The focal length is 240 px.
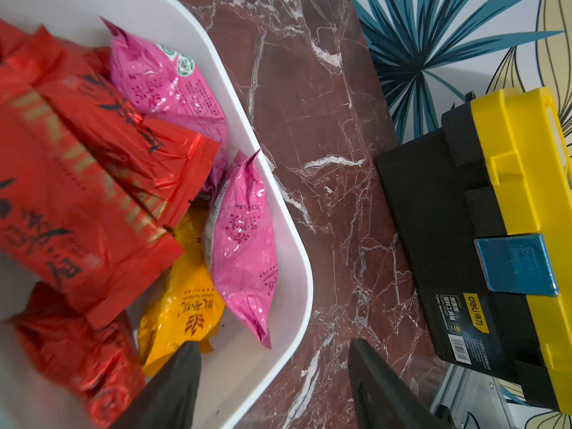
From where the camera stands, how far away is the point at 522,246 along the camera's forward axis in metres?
0.28

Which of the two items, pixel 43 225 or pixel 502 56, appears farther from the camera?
pixel 502 56

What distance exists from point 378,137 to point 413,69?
0.16 m

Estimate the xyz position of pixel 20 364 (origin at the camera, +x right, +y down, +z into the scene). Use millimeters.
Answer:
(-111, 59, 95)

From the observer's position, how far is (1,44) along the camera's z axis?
3.94 inches

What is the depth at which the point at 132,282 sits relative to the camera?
0.12 metres

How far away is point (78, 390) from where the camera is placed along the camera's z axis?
0.10m

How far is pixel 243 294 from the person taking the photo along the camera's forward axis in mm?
150

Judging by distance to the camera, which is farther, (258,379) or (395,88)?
(395,88)

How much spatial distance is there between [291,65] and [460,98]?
1.006 ft

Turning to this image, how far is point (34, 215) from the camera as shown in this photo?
9.8 cm

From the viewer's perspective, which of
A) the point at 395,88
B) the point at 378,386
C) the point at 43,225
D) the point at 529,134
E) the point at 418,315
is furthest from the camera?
the point at 395,88

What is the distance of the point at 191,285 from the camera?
155 mm

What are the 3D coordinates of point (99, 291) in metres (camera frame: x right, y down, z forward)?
(-0.093, 0.036, 0.115)

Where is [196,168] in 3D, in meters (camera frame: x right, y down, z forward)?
(-0.052, -0.025, 0.136)

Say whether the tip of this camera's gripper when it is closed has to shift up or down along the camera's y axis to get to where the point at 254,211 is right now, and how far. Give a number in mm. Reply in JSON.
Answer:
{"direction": "up", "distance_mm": 52}

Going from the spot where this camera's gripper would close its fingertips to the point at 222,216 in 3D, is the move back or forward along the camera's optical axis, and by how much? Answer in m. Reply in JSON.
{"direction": "forward", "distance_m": 0.037}

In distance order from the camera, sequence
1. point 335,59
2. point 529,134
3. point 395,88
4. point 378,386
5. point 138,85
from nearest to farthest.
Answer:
point 378,386 < point 138,85 < point 529,134 < point 335,59 < point 395,88

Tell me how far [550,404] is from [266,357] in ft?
1.22

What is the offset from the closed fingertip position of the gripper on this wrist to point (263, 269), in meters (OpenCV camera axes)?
(-0.012, -0.013, 0.079)

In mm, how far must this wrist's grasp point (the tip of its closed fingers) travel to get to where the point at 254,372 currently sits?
78

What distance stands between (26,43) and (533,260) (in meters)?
0.44

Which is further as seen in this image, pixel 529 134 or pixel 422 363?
pixel 422 363

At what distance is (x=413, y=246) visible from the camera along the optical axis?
1.245 ft

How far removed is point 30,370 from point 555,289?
0.43 meters

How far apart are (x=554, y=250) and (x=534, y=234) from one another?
0.02 m

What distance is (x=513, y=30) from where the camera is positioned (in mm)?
356
